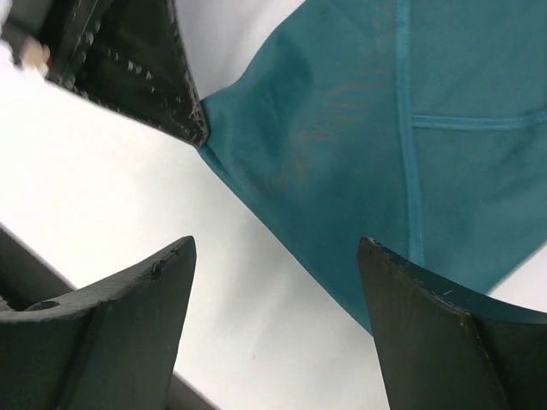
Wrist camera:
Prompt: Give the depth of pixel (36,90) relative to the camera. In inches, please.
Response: That's 9.7 in.

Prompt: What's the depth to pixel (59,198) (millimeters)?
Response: That's 241 mm.

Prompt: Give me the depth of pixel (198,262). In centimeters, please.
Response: It's about 23.0 cm away.

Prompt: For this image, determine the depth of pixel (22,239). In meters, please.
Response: Approximately 0.243 m.

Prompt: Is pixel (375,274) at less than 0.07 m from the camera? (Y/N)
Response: N

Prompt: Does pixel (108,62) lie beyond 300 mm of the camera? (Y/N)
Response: N

